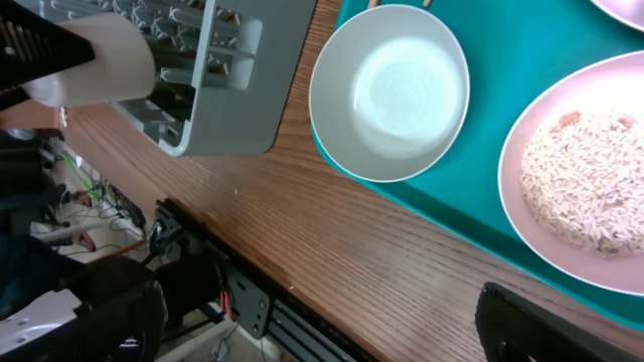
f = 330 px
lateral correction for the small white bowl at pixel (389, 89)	right
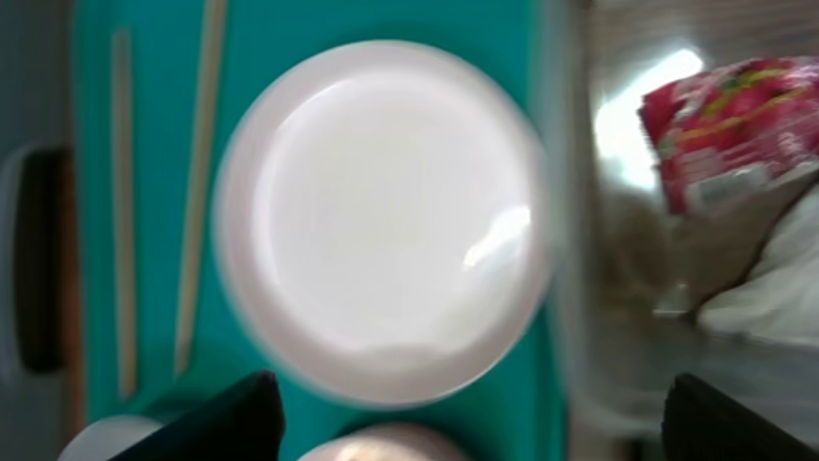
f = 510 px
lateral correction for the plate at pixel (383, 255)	left
